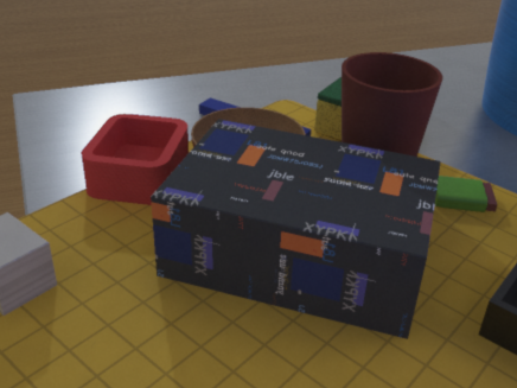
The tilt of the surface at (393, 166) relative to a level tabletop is 0°.
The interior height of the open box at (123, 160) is 25mm.
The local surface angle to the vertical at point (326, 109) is 2°.
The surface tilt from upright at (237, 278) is 0°.
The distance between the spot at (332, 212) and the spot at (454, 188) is 161mm.
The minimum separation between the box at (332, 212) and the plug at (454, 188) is 37mm.
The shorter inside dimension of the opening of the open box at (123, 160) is 50mm.
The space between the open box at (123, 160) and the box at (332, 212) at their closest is 29mm.
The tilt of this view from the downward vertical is 56°.
